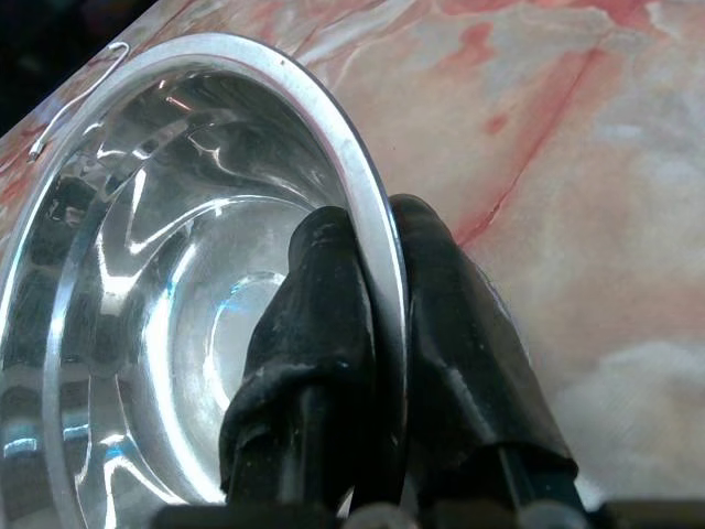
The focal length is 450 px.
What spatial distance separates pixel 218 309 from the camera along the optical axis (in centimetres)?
14.7

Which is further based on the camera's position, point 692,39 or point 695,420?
point 692,39

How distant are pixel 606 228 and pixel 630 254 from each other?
12mm

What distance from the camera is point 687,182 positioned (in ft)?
0.471

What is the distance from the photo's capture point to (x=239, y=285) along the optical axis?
14.4 cm

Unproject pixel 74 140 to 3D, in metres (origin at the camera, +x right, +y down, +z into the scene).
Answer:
(-0.077, -0.033, 0.124)

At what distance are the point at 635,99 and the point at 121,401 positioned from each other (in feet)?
0.719

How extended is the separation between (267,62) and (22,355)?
124mm

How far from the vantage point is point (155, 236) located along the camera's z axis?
0.499ft

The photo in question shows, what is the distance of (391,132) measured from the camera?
22.7 centimetres

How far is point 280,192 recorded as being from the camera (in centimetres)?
13.4

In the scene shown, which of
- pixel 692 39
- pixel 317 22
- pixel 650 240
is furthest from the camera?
pixel 317 22

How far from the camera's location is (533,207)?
0.530 feet

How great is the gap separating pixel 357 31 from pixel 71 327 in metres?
0.265

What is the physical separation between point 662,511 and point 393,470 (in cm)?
3.1

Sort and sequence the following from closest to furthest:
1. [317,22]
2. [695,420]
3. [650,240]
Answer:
[695,420]
[650,240]
[317,22]

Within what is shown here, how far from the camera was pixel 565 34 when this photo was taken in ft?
0.686

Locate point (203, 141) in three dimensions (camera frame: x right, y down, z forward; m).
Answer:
(-0.043, -0.034, 0.129)

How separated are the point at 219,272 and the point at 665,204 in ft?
0.484

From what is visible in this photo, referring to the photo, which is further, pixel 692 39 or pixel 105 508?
pixel 692 39

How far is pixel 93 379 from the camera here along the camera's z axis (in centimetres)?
15.0

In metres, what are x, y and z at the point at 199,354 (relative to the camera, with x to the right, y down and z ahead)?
(-0.050, 0.032, 0.148)

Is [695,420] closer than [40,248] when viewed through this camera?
Yes
